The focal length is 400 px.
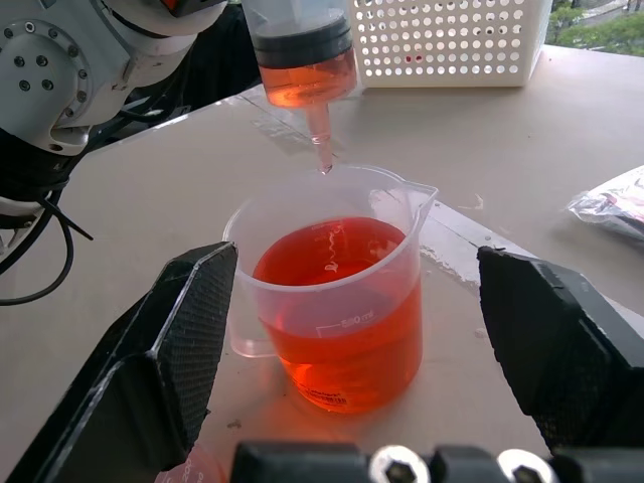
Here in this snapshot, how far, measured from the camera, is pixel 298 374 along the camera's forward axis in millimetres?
203

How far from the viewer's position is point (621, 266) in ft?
0.759

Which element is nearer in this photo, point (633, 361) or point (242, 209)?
point (633, 361)

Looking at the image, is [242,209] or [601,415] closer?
[601,415]

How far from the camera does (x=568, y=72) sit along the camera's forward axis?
1.417 feet

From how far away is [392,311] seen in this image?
17.7 centimetres

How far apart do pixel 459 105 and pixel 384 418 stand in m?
0.365

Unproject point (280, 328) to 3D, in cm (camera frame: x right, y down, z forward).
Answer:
(-1.6, 3.9, 18.1)

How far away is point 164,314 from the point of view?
2.61 inches

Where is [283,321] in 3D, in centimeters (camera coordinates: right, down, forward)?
(-1.4, 3.4, 17.5)

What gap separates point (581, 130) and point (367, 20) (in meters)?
0.285

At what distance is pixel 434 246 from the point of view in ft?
0.940

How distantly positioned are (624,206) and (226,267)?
0.264 metres

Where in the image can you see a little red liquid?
(307, 81)

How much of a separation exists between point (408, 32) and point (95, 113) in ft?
1.281

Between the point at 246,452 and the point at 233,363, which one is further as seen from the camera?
the point at 233,363

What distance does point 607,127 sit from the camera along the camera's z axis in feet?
1.114

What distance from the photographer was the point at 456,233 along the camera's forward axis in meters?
0.289

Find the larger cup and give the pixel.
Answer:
(338, 303)
